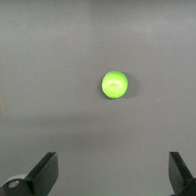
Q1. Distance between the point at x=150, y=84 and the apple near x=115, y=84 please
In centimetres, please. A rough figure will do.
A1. 13cm

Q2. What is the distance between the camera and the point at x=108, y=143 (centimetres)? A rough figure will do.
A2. 63cm

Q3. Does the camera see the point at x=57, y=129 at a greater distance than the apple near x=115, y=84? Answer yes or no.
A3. Yes

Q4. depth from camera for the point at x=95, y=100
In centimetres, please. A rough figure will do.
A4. 60cm

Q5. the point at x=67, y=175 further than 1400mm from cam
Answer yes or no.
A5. No

